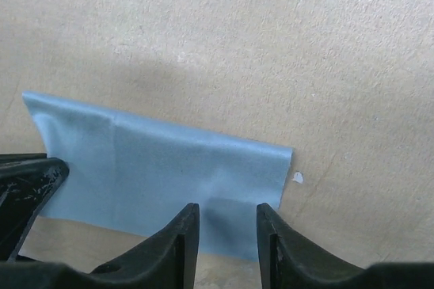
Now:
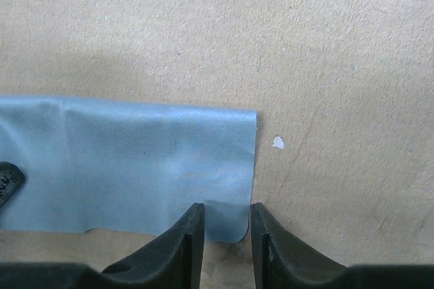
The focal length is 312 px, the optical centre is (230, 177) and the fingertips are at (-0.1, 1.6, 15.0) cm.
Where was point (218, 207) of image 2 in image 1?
[240, 227]
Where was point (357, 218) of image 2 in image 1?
[362, 253]
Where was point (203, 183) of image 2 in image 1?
[231, 205]
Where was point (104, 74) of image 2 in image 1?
[144, 98]
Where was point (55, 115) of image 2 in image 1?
[104, 126]
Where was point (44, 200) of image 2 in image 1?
[85, 196]
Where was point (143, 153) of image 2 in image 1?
[181, 171]
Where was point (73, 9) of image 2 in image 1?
[122, 35]
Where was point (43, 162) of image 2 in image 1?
[87, 163]
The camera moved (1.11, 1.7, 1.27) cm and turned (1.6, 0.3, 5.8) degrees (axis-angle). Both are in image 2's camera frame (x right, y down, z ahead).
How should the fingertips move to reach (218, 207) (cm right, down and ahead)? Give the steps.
Same point in image 1: (240, 227)
Lens distortion: small
Corrected for the turn = (240, 227) rotated by (-1.6, -0.3, -5.8) degrees = (244, 235)
Parallax in y = 235 - 207 = 28 px
Pixels from centre = 235 - 177 = 58 px
Depth = (focal length * move down - pixels from centre * move ahead) / parallax = (312 * 1.7 - 58 * 1.27) / 28 = (530.4 - 73.66) / 28 = 456.74 / 28 = 16.3 cm
Right of the camera = (x - centre x) * depth / focal length = (218 - 230) * 16.3 / 312 = -0.6 cm
Down from the camera = (y - centre y) * depth / focal length = (207 - 177) * 16.3 / 312 = 1.6 cm
From the fingertips = (right, down, depth) - fingertips = (-0.6, 1.6, 16.3) - (-0.1, 1.6, 15.0) = (-0.5, 0.0, 1.3) cm
Would closing now pinch that exact spot? maybe
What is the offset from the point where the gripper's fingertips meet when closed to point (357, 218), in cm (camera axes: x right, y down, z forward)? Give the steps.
Same point in image 1: (362, 253)
Lens distortion: small
Corrected for the turn = (362, 253) rotated by (-1.6, -0.3, -5.8) degrees = (368, 248)
Parallax in y = 248 - 218 = 30 px
Pixels from centre = 248 - 177 = 71 px
Depth = (focal length * move down - pixels from centre * move ahead) / parallax = (312 * 1.7 - 71 * 1.27) / 30 = (530.4 - 90.17) / 30 = 440.23 / 30 = 14.7 cm
Right of the camera = (x - centre x) * depth / focal length = (357 - 230) * 14.7 / 312 = 6.0 cm
Down from the camera = (y - centre y) * depth / focal length = (218 - 177) * 14.7 / 312 = 1.9 cm
From the fingertips = (right, down, depth) - fingertips = (6.0, 1.9, 14.7) - (-0.1, 1.6, 15.0) = (6.1, 0.3, -0.3) cm
Would closing now pinch that exact spot? no
